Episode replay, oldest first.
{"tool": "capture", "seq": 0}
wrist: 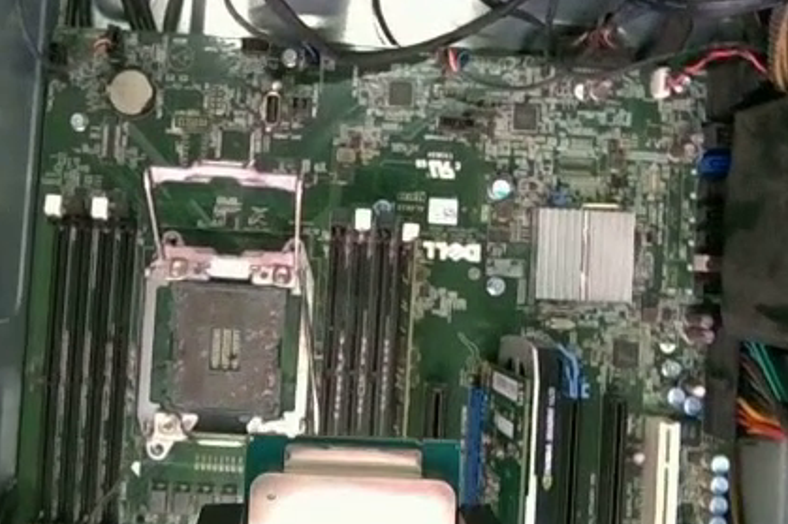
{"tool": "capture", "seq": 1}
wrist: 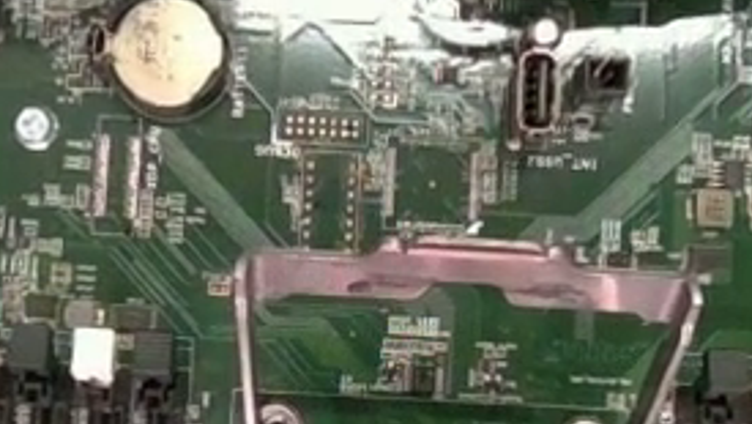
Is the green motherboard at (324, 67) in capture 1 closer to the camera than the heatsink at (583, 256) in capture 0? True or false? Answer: true
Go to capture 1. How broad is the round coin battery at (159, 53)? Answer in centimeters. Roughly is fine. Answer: 2
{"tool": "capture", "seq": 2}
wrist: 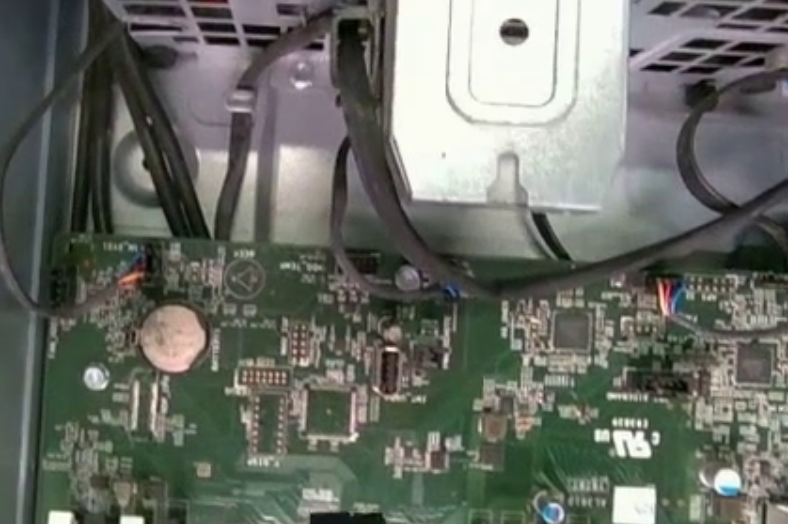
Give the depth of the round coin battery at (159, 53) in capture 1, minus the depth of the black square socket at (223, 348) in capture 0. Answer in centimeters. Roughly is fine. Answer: -14
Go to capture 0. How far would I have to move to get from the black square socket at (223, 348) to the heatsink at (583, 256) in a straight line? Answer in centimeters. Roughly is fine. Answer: 17
